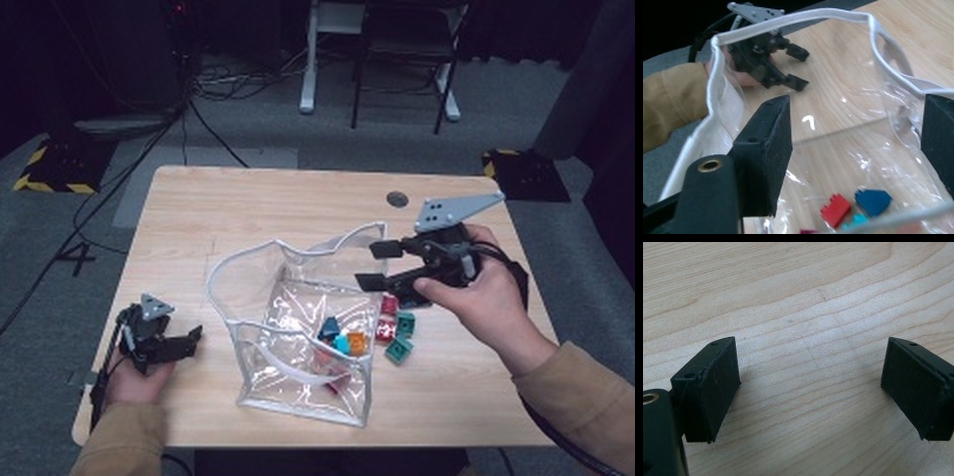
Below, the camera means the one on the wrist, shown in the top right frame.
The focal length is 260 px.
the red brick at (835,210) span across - 3.3 centimeters
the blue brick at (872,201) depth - 28.7 centimeters
